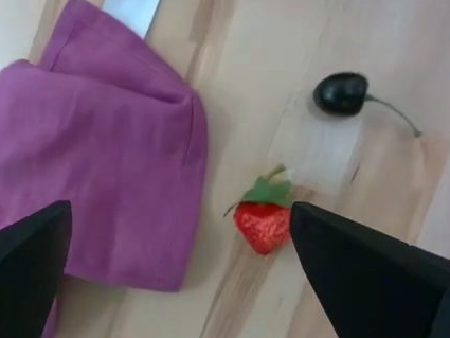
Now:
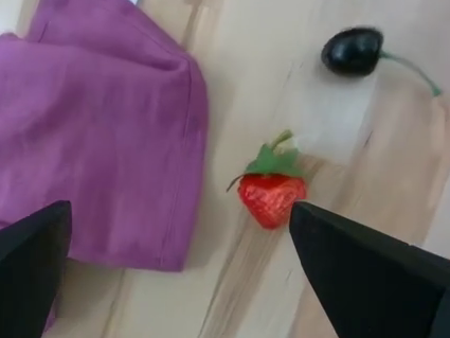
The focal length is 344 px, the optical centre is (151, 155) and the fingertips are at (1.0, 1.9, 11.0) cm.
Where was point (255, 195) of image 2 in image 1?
[251, 222]
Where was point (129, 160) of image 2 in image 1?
[133, 185]
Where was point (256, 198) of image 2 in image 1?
[251, 225]
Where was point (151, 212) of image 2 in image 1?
[152, 234]
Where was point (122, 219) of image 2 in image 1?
[123, 240]
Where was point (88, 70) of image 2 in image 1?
[97, 99]
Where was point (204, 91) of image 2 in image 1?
[205, 123]
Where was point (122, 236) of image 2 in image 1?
[123, 256]
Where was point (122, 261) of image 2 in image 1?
[122, 279]
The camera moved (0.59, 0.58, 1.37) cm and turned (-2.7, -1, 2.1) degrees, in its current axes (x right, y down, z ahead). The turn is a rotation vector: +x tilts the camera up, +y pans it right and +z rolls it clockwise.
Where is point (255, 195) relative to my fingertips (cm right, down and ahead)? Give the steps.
In image 1: (251, 222)
Lens distortion: small
Without the rotation = (251, 222) rotated by (2.7, 1, -2.1) degrees = (259, 202)
Disparity in y = 202 - 195 = 7 px, too small to triangulate
Depth ≈ 18.0 cm
Right of the camera = (x - centre x) * depth / focal length = (255 - 151) * 18.0 / 344 = 5.4 cm
Down from the camera = (y - centre y) * depth / focal length = (195 - 155) * 18.0 / 344 = 2.1 cm
From the fingertips = (right, down, depth) - fingertips = (5.4, 2.1, 18.0) - (1.0, 1.9, 11.0) = (4.4, 0.2, 7.0) cm
Would the fingertips close on that exact spot? no
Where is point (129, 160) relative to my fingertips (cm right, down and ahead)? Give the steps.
In image 1: (133, 185)
Lens distortion: small
Without the rotation = (133, 185) rotated by (2.7, 1, -2.1) degrees = (140, 169)
Disparity in x = 140 - 129 = 11 px
Pixels from centre = 140 - 151 = -11 px
Depth = (focal length * move right - pixels from centre * move ahead) / disparity = (344 * 0.59 - (-11) * 1.37) / 11 = (202.96 - (-15.07)) / 11 = 218.03 / 11 = 19.8 cm
Right of the camera = (x - centre x) * depth / focal length = (129 - 151) * 19.8 / 344 = -1.3 cm
Down from the camera = (y - centre y) * depth / focal length = (160 - 155) * 19.8 / 344 = 0.3 cm
From the fingertips = (right, down, depth) - fingertips = (-1.3, 0.3, 19.8) - (1.0, 1.9, 11.0) = (-2.3, -1.6, 8.8) cm
Would the fingertips close on that exact spot? no
